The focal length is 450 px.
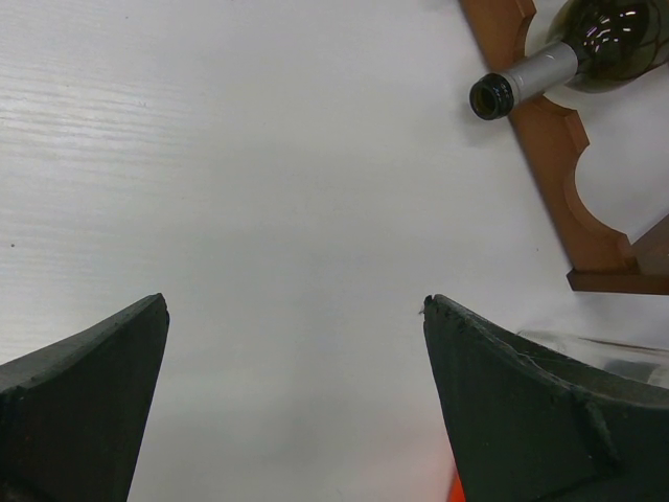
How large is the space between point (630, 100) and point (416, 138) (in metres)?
0.232

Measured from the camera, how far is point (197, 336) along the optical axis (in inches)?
9.48

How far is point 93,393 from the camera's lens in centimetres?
9.2

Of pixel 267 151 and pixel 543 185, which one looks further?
pixel 543 185

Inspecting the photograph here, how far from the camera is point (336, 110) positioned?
285 millimetres

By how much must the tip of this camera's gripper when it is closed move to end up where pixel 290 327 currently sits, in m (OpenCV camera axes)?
(-0.013, 0.028, 0.116)

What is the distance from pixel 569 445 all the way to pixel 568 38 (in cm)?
32.0

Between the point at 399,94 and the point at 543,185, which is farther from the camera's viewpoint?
the point at 543,185

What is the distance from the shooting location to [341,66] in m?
0.288

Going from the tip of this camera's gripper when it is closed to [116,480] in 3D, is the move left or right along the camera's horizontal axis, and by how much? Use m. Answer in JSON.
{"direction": "left", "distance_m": 0.039}

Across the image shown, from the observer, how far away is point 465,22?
33.4 cm

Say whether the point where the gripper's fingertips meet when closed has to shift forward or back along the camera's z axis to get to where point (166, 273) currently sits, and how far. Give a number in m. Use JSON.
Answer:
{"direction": "forward", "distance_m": 0.087}

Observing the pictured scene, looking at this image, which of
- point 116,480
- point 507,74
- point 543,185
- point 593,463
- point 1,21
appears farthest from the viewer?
point 543,185

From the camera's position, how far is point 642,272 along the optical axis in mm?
324

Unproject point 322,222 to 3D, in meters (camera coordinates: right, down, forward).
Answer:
(-0.008, -0.017, 0.277)

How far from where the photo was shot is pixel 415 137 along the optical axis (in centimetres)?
31.0

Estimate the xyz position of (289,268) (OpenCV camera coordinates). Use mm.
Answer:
(-27, 10, 266)

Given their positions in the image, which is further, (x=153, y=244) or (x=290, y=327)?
(x=290, y=327)

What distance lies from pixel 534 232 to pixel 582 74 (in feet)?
0.370

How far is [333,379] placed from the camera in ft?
0.903

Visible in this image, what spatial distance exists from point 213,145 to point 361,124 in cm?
9.7

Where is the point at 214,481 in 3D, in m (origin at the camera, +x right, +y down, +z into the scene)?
(-0.066, 0.126, 0.241)

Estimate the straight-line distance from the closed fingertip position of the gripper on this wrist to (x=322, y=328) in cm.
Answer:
12.8

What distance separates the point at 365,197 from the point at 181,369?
151 millimetres

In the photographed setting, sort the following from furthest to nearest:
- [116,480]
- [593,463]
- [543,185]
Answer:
[543,185] → [116,480] → [593,463]

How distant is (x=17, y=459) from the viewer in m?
0.066

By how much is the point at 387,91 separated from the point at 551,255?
181 millimetres
